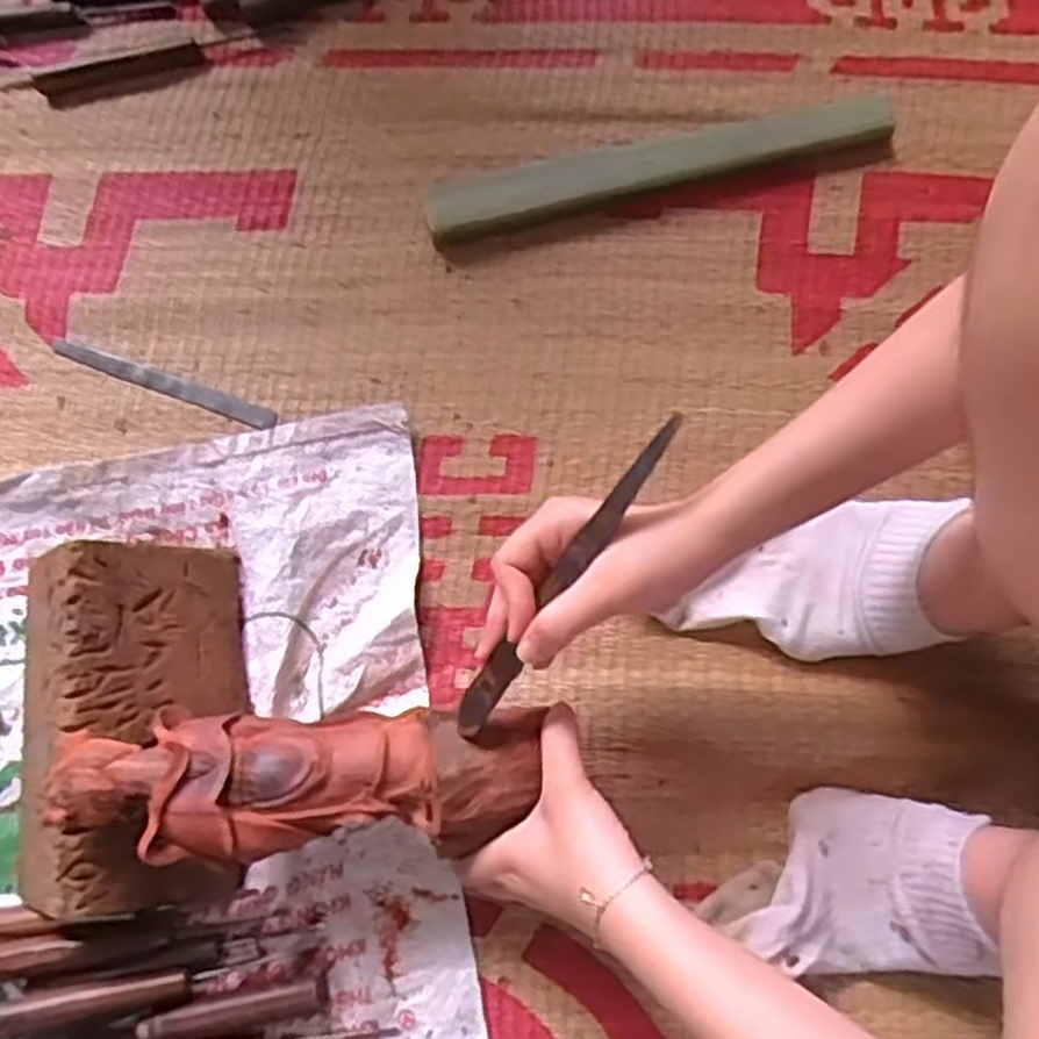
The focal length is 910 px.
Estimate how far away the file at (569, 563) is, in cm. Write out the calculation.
Opposite edges: (678, 413), (459, 731)
Real size ~ 19.2 cm
Size in pixels = sqrt((678 - 459)**2 + (731 - 413)**2) = 386 px
Distance from the camera = focal length * real size / size in pixels = 910 * 19.2 / 386 = 45.3 cm
